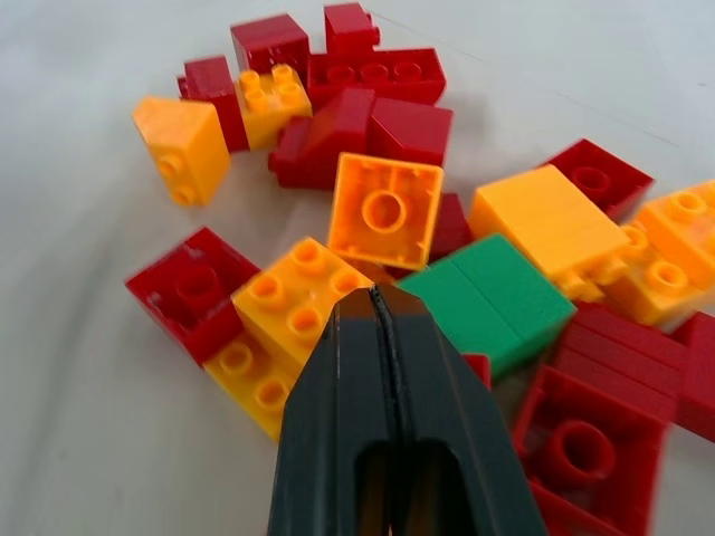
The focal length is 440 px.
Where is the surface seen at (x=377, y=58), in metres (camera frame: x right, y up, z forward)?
(0.011, 0.089, 0.186)

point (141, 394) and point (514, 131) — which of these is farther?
point (514, 131)

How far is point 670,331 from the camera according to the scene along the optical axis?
0.128 m

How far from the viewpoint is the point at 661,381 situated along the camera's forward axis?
107mm

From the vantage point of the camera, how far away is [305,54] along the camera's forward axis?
0.187 meters

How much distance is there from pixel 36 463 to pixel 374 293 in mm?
109

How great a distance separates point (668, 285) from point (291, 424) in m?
0.114

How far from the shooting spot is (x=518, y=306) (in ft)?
0.368

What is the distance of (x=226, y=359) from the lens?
4.82 inches

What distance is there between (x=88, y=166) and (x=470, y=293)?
0.172 metres

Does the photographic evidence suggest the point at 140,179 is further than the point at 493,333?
Yes

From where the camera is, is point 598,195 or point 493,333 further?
point 598,195

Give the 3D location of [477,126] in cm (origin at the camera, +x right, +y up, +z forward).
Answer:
(5.6, 6.2, 19.5)

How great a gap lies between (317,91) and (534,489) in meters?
0.158

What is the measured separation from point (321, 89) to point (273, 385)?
12.3cm

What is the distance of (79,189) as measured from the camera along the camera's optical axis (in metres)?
0.182

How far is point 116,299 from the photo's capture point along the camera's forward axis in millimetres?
149

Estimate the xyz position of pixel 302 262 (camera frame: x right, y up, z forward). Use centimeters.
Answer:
(-1.3, 0.1, 11.7)

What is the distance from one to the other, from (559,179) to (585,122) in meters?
0.080

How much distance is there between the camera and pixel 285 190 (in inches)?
6.93

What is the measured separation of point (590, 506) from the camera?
9.7cm
